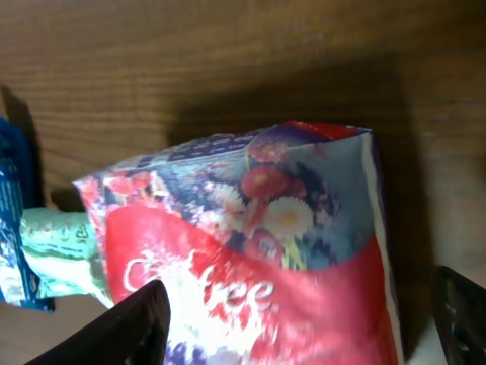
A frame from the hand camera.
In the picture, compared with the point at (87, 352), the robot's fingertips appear higher.
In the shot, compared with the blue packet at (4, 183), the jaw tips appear lower.
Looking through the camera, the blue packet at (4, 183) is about 249 mm away.
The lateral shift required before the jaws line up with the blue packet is 220 mm to the left.
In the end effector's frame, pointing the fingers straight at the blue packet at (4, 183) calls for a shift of 220 mm to the left and 34 mm down.
